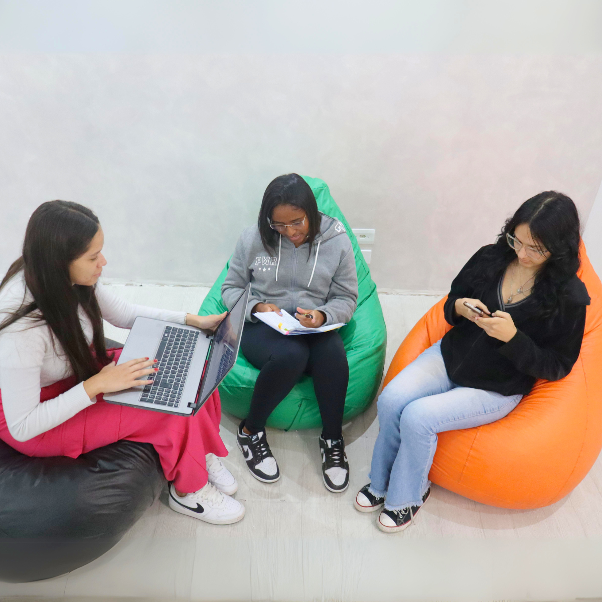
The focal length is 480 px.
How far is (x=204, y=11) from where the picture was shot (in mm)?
1976

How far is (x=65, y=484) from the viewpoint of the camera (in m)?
1.36

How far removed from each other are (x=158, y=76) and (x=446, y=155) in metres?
1.38

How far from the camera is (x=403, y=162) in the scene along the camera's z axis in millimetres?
2350

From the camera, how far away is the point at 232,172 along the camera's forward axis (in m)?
2.40

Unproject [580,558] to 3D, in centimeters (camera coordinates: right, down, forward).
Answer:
(30, 28, 52)

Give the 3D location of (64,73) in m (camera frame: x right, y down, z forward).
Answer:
(-1.05, -1.01, 2.16)

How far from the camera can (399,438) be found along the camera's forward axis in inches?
64.0

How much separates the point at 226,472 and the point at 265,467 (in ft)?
0.49

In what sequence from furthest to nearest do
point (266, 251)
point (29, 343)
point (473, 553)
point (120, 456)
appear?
point (266, 251), point (120, 456), point (29, 343), point (473, 553)

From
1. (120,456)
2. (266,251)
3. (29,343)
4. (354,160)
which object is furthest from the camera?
(354,160)

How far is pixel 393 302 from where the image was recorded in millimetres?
2738

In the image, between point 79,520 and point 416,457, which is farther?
point 416,457

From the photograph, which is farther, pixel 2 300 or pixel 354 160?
pixel 354 160

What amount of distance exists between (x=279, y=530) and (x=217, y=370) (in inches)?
25.9

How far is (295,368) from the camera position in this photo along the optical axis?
1747 mm

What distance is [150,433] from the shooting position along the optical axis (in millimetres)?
1503

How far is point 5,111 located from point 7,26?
383mm

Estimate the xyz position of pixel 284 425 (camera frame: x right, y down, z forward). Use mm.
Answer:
(-65, 496, 1930)

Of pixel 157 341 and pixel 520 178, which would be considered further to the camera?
pixel 520 178

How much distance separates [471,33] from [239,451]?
197 centimetres

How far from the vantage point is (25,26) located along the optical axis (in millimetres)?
2041

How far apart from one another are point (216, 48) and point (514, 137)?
1.42 m
